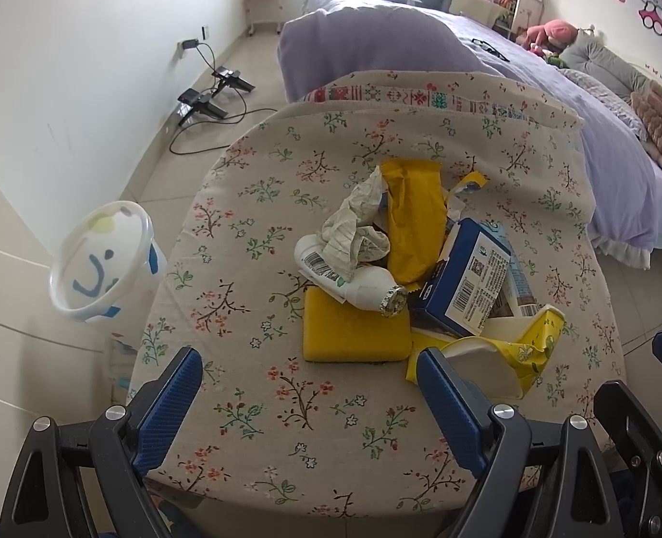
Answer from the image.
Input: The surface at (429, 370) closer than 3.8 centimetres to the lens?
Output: No
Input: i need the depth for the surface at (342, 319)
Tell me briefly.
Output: About 23.2 centimetres.
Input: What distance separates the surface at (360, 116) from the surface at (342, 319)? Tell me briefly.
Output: Somewhere around 25.1 centimetres.
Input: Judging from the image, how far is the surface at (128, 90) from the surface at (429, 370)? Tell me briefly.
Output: About 106.3 centimetres apart.
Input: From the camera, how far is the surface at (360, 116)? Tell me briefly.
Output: The surface at (360, 116) sits about 33.1 centimetres away.
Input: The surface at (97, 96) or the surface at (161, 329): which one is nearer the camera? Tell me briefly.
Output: the surface at (161, 329)
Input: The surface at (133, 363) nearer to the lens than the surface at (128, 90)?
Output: Yes
